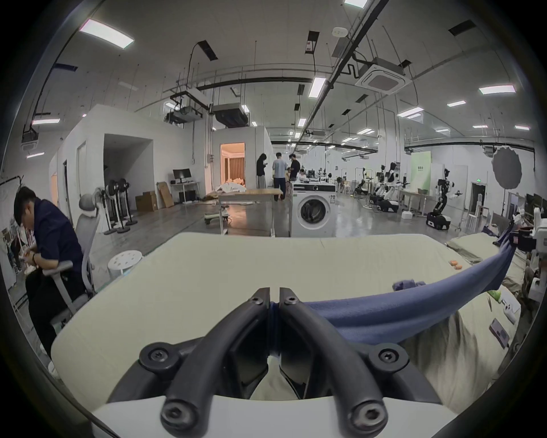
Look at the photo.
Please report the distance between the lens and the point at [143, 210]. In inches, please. 167.0 in.
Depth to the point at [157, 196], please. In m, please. 4.429 m.
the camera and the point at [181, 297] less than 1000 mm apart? Yes.
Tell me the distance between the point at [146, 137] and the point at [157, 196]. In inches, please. 78.1 in.
